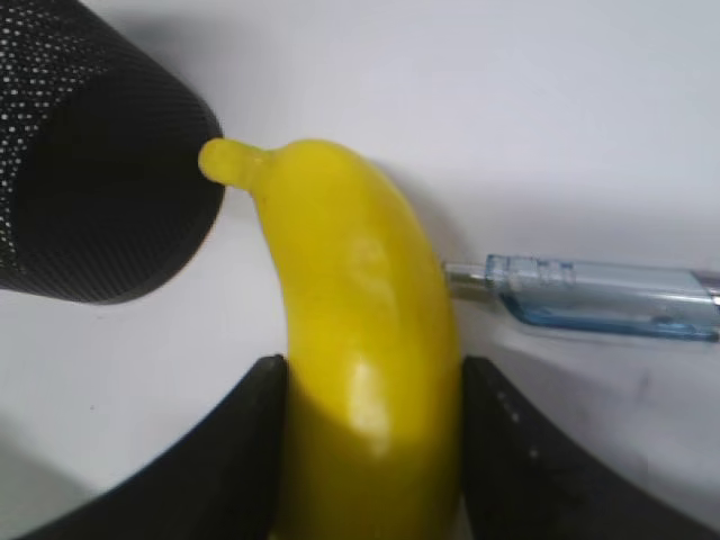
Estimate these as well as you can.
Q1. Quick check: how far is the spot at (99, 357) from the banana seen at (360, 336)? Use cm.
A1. 11.3 cm

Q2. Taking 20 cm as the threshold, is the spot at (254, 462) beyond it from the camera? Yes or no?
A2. no

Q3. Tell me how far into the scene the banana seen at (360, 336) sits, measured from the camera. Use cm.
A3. 9.9 cm

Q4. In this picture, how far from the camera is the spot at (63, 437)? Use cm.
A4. 17.3 cm

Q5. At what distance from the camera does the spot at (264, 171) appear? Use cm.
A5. 12.8 cm

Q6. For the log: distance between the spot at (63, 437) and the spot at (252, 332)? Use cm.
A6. 7.1 cm

